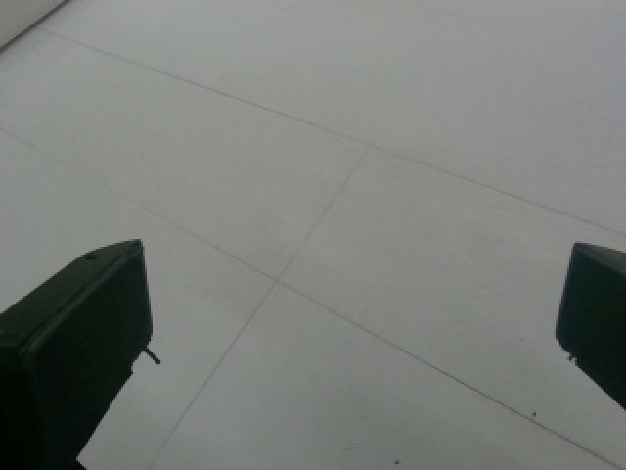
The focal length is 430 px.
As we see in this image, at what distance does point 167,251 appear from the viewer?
8.77 inches

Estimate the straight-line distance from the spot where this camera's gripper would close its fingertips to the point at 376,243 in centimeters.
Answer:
9.5

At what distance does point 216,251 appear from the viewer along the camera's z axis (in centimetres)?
21.8

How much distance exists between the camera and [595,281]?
0.274ft

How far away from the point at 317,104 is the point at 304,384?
0.163 metres

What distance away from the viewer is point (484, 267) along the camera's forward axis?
189 millimetres

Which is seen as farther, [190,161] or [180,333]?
[190,161]

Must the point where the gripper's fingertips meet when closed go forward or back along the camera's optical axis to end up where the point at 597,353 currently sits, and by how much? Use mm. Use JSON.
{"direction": "back", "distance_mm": 28}

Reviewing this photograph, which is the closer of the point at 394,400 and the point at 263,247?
the point at 394,400

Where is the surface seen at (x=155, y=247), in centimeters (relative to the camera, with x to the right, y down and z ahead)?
(-8.4, 0.7, 22.5)

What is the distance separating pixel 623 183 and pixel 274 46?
22.3 cm

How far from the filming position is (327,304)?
0.634ft

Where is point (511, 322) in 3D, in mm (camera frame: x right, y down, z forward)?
(82, 36, 176)

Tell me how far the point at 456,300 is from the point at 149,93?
0.241m

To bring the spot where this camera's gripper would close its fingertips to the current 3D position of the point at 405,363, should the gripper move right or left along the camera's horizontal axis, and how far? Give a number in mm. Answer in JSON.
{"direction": "right", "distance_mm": 30}

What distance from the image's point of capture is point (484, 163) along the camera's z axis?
0.216 metres

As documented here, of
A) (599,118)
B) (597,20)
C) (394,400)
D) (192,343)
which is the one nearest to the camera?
(394,400)

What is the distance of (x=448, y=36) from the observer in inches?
10.58

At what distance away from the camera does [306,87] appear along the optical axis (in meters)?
0.267

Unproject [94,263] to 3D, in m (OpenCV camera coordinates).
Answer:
(-0.042, 0.005, 0.080)

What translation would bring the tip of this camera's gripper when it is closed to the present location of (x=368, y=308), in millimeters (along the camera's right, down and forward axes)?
(16, 24, 77)

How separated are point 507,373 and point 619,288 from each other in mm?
100

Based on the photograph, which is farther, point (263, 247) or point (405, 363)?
point (263, 247)

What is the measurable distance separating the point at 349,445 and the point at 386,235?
0.308 ft

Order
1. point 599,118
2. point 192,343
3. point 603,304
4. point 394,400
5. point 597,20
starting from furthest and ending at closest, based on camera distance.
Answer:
point 597,20 > point 599,118 > point 192,343 > point 394,400 > point 603,304

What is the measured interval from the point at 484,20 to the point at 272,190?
178 mm

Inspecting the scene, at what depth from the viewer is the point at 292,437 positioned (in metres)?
0.168
